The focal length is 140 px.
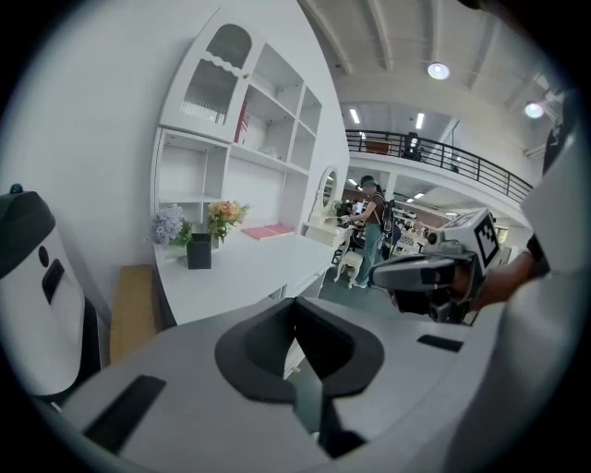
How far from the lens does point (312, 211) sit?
1.823 m

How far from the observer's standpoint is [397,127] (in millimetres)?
3167

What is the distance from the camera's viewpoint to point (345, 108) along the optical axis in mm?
3529

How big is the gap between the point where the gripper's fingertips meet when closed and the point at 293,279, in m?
0.495

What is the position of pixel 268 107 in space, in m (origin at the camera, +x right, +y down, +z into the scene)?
(-0.152, -0.748, 0.648)

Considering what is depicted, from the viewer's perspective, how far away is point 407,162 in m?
3.144

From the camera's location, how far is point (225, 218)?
1.508 ft

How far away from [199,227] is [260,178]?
1.839 feet

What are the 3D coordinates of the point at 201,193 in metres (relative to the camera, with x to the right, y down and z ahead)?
(-0.517, -0.227, 0.683)

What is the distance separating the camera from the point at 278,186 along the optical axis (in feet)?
3.809

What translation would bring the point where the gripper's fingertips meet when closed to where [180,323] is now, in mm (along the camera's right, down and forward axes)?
(-291, 172, 144)

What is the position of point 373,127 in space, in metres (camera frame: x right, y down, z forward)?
(2.614, -3.518, 3.535)

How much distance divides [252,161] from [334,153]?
1551mm

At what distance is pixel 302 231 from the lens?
5.787 feet

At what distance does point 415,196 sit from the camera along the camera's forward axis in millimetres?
4056

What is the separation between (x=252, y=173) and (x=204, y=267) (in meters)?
0.719

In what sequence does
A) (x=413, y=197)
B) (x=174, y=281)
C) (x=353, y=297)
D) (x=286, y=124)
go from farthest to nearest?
(x=413, y=197) → (x=353, y=297) → (x=286, y=124) → (x=174, y=281)

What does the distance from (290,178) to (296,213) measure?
0.314m

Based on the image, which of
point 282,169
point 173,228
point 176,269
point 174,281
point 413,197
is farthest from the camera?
point 413,197

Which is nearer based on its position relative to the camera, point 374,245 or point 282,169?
point 282,169

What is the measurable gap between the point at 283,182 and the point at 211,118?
82.4cm

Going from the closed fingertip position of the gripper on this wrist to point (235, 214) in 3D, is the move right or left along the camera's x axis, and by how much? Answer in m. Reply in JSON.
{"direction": "left", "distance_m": 0.205}

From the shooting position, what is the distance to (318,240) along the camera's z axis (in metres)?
1.689

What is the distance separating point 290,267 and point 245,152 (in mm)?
632

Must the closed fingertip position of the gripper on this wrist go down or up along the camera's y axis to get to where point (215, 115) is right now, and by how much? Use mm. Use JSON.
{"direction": "up", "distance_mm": 520}

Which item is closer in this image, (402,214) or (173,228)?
(173,228)

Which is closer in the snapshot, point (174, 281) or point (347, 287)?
point (174, 281)
